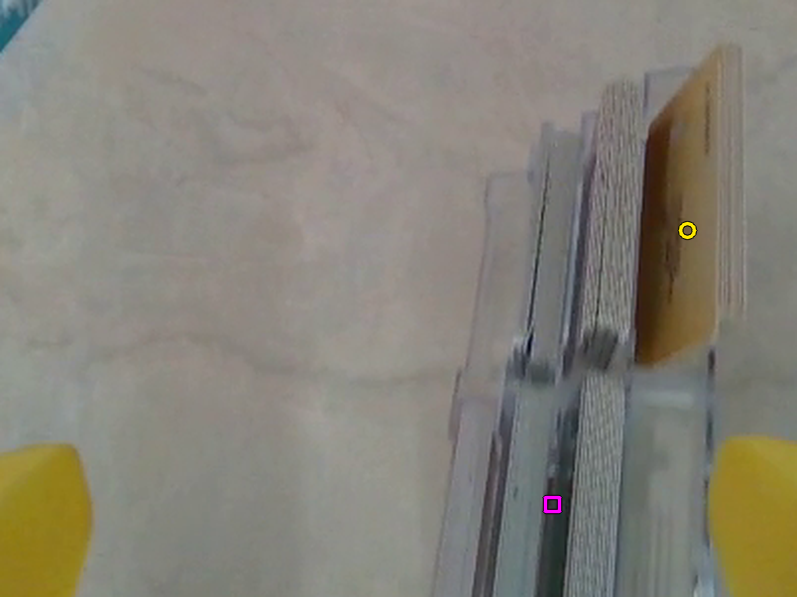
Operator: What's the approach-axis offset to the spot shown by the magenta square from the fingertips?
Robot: 95 millimetres
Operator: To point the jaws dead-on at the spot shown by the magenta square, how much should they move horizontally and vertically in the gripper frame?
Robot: Right: 47 millimetres / down: 110 millimetres
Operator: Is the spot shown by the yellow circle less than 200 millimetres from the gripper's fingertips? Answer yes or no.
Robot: Yes
